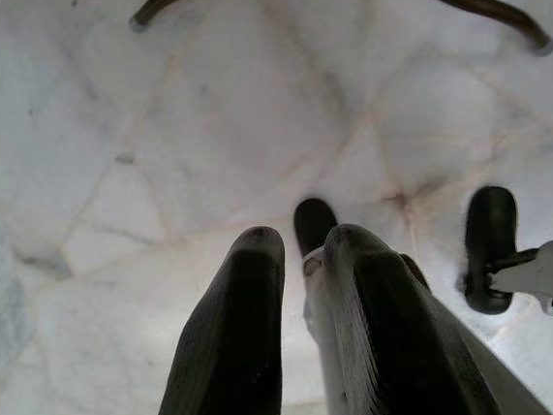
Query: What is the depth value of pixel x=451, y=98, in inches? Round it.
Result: 25
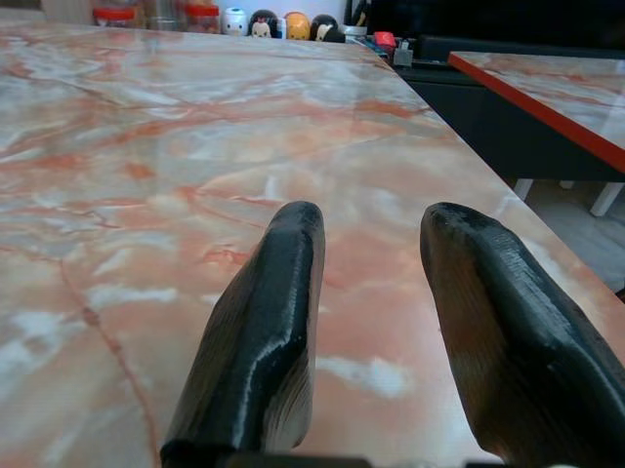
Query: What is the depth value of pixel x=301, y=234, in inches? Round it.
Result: 3
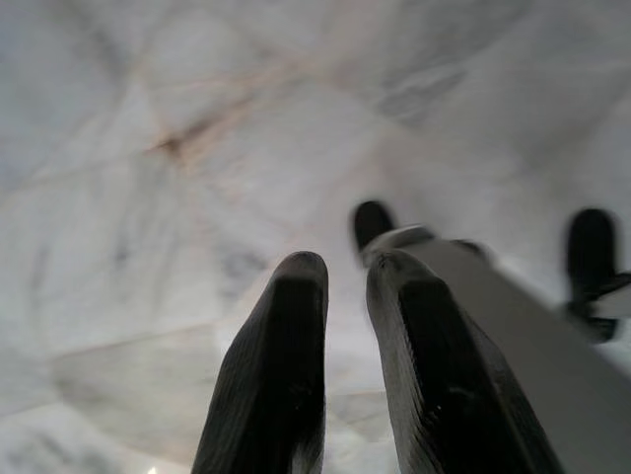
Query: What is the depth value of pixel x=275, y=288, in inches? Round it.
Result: 3
